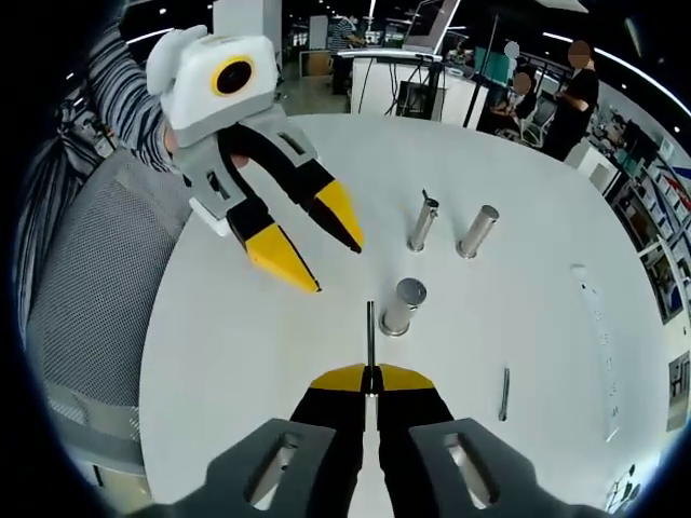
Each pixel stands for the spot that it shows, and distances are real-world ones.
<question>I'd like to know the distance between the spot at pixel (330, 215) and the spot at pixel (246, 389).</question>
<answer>15.3 cm</answer>
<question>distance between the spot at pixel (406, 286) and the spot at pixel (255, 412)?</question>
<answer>It comes to 15.4 cm.</answer>
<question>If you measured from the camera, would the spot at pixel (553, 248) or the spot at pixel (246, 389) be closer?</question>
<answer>The nearer one is the spot at pixel (246, 389).</answer>
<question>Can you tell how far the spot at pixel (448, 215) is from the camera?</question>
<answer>The camera is 27.5 cm from the spot at pixel (448, 215).</answer>
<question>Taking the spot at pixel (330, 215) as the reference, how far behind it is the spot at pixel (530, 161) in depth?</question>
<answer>The spot at pixel (530, 161) is farther by 29.8 cm.</answer>
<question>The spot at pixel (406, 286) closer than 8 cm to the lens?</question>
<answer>Nope</answer>
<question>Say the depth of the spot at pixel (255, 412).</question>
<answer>Looks like 14.1 cm.</answer>
